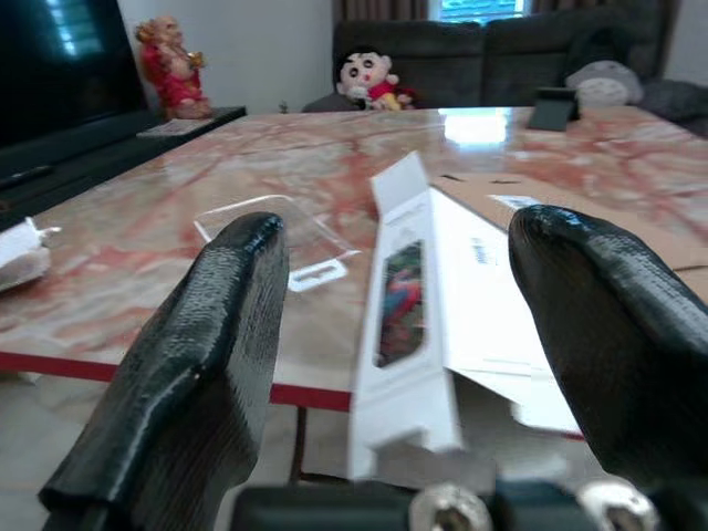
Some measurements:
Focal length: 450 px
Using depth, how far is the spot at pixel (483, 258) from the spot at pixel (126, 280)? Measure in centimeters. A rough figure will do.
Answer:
28 centimeters
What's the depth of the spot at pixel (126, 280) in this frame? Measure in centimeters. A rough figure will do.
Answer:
36 centimeters
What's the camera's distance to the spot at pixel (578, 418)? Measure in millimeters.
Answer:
76 millimeters
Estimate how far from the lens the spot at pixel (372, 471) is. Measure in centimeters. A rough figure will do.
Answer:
17 centimeters
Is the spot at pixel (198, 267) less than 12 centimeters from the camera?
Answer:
yes
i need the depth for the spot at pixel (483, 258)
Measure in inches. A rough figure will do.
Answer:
11 inches
